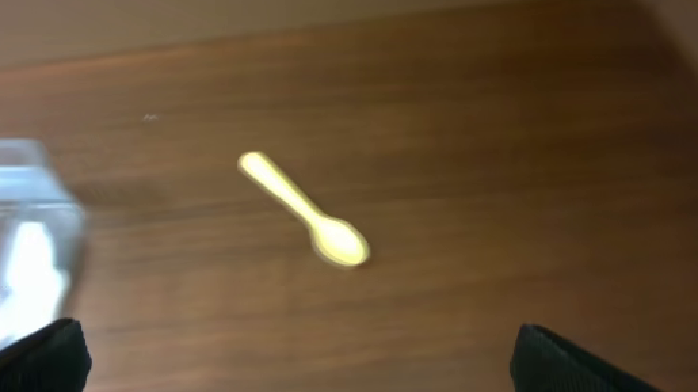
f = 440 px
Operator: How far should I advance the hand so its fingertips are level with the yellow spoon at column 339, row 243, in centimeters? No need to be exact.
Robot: 27
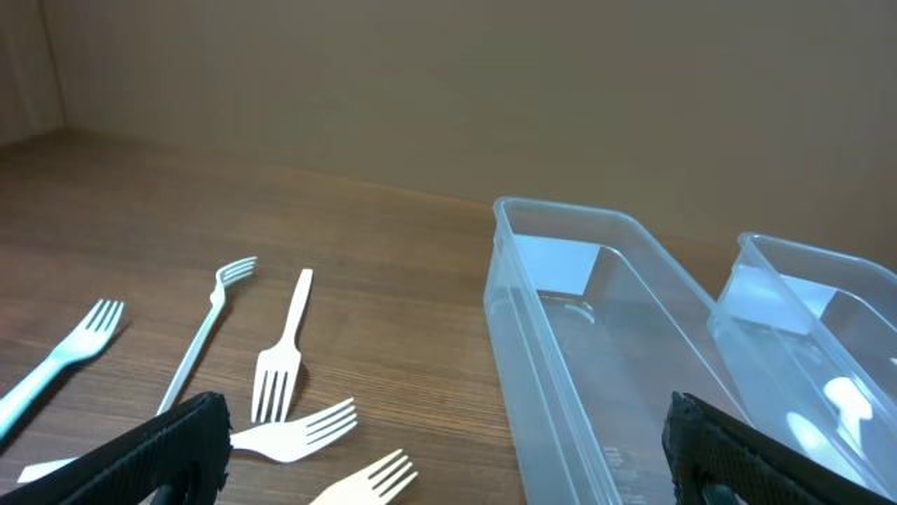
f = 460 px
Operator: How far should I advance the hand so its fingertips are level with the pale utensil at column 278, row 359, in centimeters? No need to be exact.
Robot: 18
